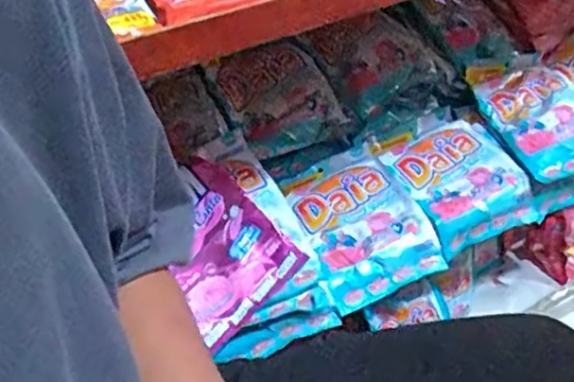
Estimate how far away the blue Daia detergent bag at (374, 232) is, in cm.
77.9
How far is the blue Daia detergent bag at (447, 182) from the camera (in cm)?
84.8
